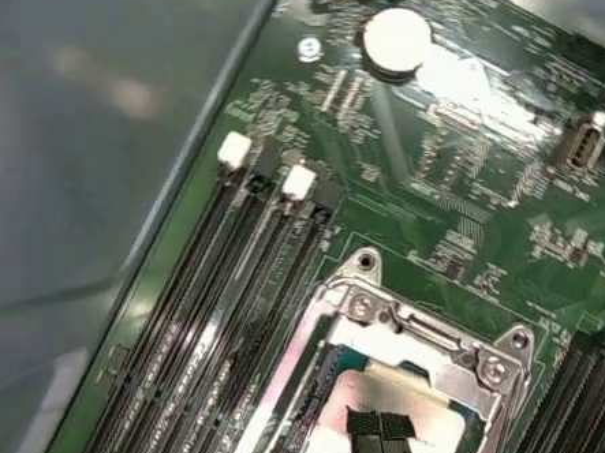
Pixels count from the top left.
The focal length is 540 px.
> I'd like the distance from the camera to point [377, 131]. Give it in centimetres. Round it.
17
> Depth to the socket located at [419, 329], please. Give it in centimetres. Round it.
17
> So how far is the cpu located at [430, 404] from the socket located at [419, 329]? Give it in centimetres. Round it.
2
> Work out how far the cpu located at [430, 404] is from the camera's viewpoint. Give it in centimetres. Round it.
16
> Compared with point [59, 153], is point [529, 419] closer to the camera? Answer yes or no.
No.
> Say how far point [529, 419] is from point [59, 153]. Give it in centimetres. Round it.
16
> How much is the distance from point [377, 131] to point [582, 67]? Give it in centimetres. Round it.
7
